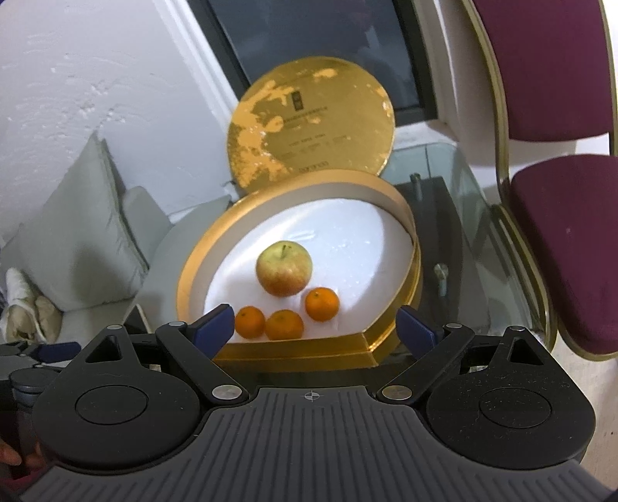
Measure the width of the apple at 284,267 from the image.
Roughly 3 inches.
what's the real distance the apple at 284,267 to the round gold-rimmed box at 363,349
Roughly 6 inches.
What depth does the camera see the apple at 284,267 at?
Roughly 15 inches.
